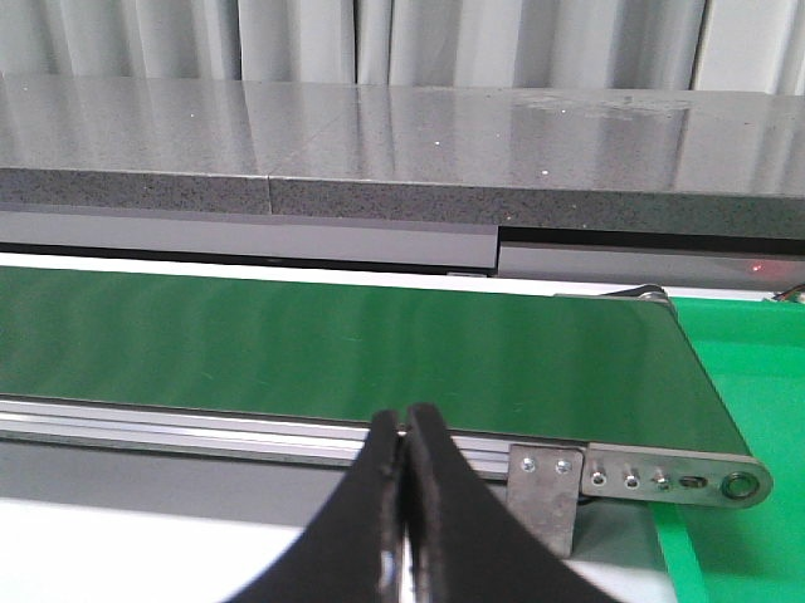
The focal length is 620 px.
**Say the depth of the metal bracket seen at 544,471. Answer in centimetres.**
29.6 cm

**Identify whether the end effector should move up or down in the wrist image to point at the metal bracket seen at 544,471.**
down

**What's the left-right separation from the fingertips to the metal bracket seen at 544,471? Answer in centimetres.**
right: 6.5 cm

